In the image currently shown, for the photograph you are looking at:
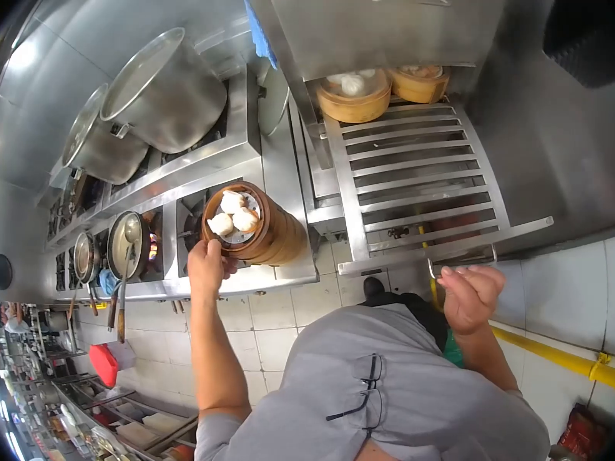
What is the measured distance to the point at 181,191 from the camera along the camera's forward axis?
853mm

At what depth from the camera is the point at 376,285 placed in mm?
1342

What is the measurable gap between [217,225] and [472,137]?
1.747 feet

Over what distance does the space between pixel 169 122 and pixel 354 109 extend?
0.677m

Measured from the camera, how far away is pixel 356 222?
376 mm

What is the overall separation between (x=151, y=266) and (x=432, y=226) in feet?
3.263

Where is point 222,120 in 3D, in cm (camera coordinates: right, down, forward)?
(-29.1, -37.7, 71.3)

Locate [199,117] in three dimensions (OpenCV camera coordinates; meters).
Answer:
(-0.375, -0.397, 0.699)

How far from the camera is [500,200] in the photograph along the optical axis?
0.326m

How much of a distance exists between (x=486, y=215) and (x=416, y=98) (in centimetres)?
26.4

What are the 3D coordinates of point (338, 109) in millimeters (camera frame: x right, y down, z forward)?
(56, -219, 389)

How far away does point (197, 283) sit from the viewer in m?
0.362

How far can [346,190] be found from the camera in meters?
0.389

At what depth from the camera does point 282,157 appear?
80.3 centimetres

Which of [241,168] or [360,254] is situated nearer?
[360,254]

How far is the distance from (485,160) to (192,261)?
0.576 meters

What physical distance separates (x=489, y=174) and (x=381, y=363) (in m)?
0.382

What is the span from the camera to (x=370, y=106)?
1.187 ft

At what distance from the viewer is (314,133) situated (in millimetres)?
498
